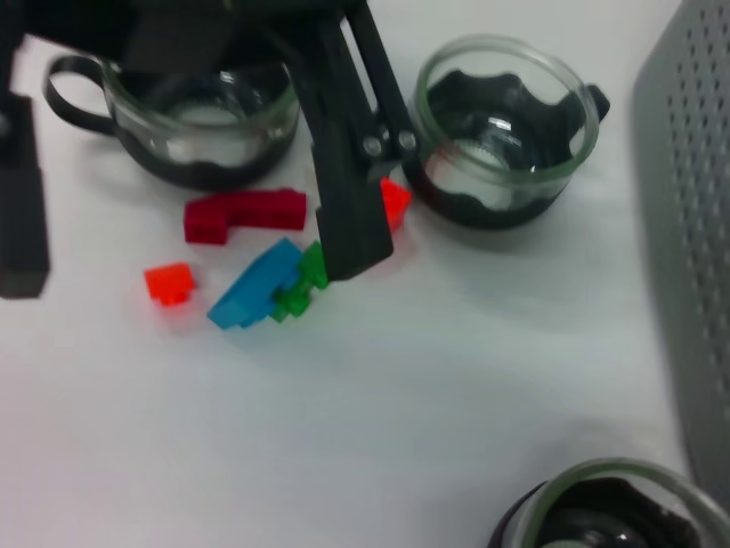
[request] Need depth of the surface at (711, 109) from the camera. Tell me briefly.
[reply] 270 millimetres, roughly.
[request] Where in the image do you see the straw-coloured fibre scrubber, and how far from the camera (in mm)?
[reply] There isn't a straw-coloured fibre scrubber in this view.
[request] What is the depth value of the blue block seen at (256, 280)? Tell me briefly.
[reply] About 239 millimetres from the camera.
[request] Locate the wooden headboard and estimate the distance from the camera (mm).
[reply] This image doesn't seem to have a wooden headboard in it.
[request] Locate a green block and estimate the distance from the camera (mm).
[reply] (303, 282), 258 millimetres
